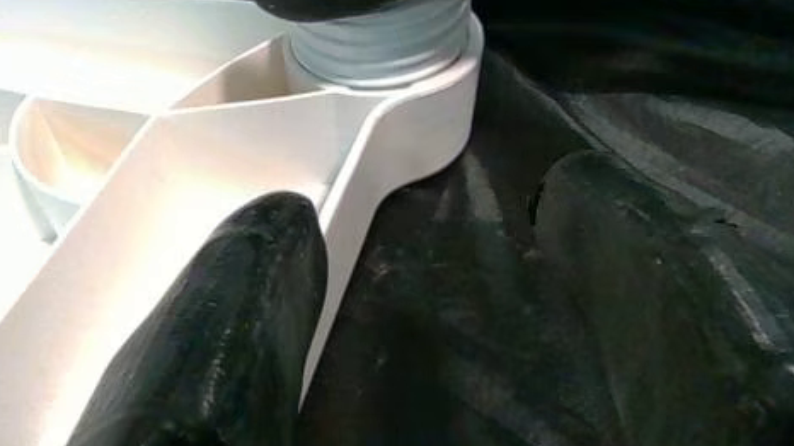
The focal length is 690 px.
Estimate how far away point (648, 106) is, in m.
0.203
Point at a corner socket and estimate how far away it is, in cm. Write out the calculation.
Position in the image: (384, 84)
Endpoints: (290, 70), (469, 22)
Size in the image = √((469 − 290)² + (70 − 22)²) = 185 px
Real size ≈ 4.7 cm
Distance = focal length × real size / size in the image = 690 × 4.7 / 185 = 17.5 cm
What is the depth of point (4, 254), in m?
0.166
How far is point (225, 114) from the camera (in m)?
0.160
